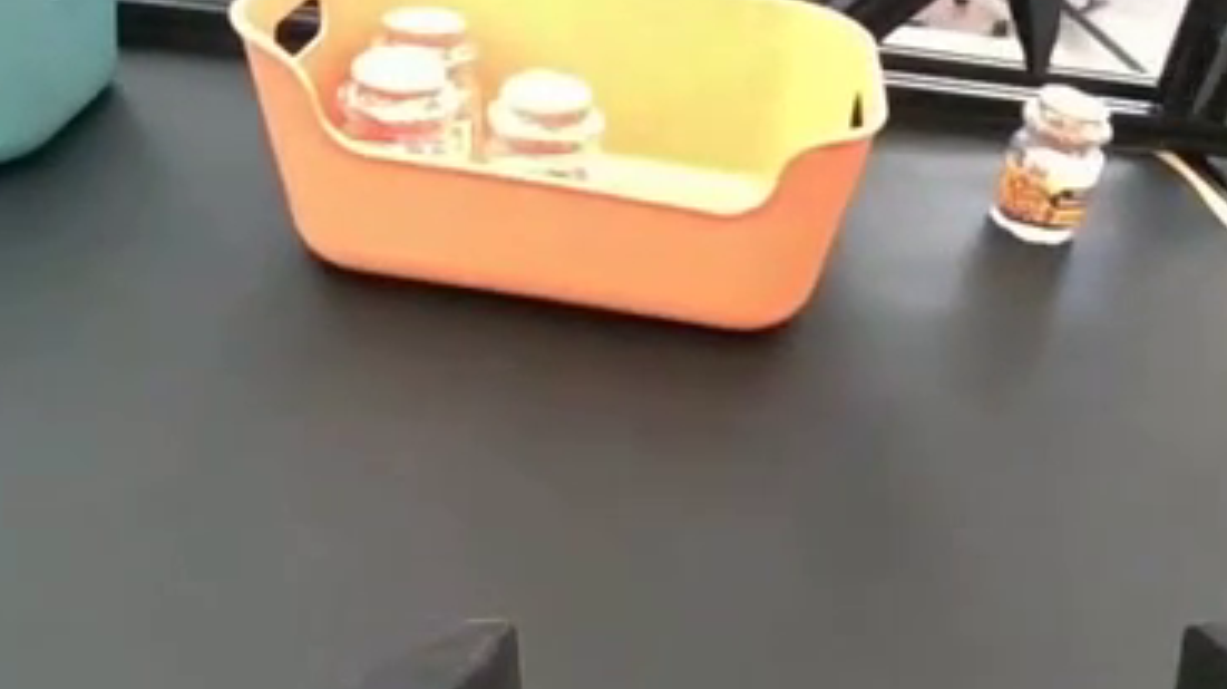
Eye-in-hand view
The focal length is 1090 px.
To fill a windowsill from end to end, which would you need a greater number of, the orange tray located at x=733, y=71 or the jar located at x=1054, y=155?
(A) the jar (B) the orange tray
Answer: A
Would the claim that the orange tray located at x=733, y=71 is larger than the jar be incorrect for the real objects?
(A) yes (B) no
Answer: B
